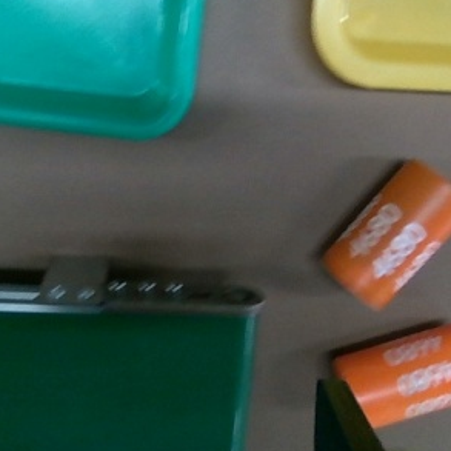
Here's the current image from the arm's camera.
width of the orange cylinder located at column 419, row 210 in scene = 0.04m.
the orange cylinder located at column 419, row 210 maximum length = 0.08m.
the green tray located at column 86, row 48 distance from viewpoint = 0.33m.
